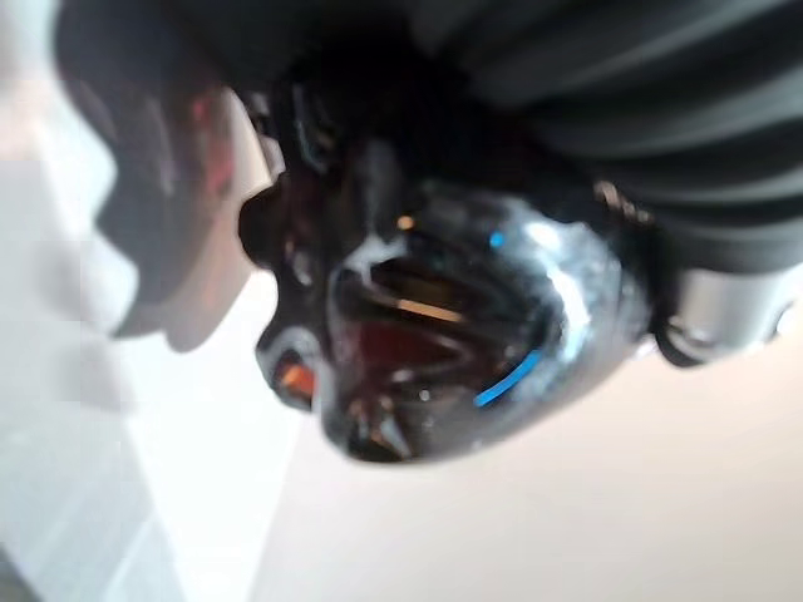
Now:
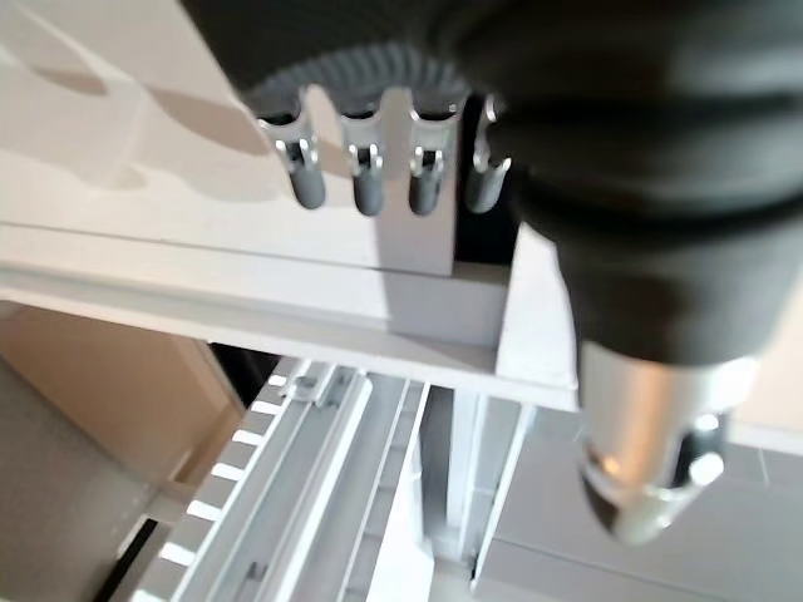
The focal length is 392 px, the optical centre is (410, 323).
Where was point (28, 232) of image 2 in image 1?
out of view
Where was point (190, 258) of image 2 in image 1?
out of view
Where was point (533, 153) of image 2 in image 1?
on the gripper
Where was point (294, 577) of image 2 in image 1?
out of view
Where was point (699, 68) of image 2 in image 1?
moved
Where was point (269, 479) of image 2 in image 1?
out of view
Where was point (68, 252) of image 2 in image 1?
out of view
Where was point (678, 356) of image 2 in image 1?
on the gripper
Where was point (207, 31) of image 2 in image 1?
on the gripper
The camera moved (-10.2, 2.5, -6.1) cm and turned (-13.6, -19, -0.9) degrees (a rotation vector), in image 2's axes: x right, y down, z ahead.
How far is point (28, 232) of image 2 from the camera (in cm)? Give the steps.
Same point in image 1: out of view, so can't triangulate
Depth ~ 31.5 cm
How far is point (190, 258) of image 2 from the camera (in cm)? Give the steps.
Same point in image 1: out of view, so can't triangulate
Depth ~ 27.4 cm
